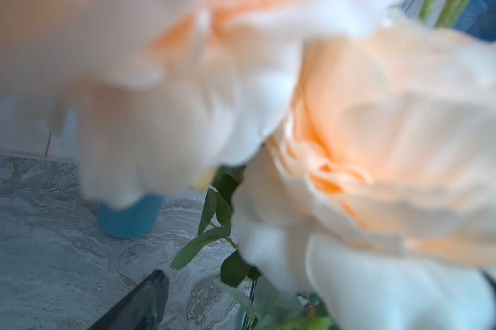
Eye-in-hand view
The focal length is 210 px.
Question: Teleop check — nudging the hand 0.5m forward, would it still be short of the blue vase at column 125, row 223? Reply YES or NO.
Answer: NO.

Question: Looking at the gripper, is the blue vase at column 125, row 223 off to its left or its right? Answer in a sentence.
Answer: The side of the gripper that the blue vase at column 125, row 223 is on is the left.

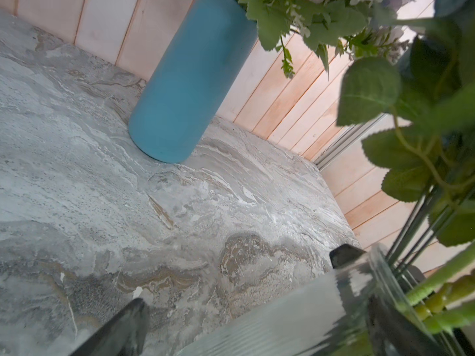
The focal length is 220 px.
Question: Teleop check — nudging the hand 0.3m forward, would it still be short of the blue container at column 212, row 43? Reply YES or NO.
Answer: NO.

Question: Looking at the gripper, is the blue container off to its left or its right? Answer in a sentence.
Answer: The side of the gripper that the blue container is on is the left.

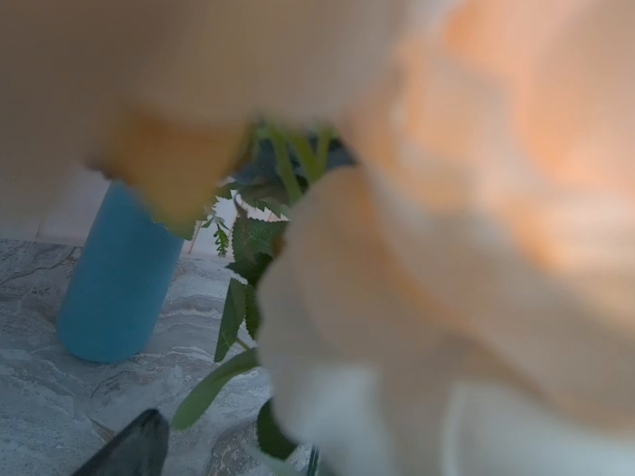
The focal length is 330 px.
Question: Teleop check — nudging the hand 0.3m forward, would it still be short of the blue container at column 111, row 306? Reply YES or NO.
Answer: NO.

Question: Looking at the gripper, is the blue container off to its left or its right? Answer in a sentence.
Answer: The side of the gripper that the blue container is on is the left.

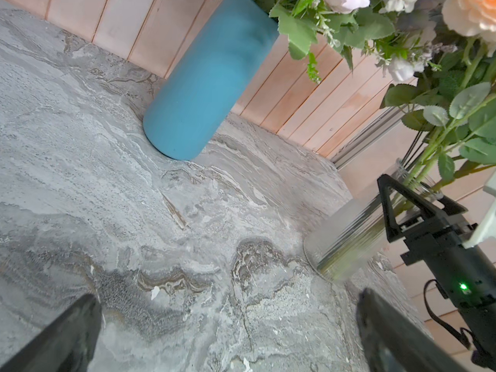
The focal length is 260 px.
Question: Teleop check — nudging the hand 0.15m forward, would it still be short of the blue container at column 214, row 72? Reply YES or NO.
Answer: YES.

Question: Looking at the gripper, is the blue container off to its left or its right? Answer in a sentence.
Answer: The side of the gripper that the blue container is on is the left.

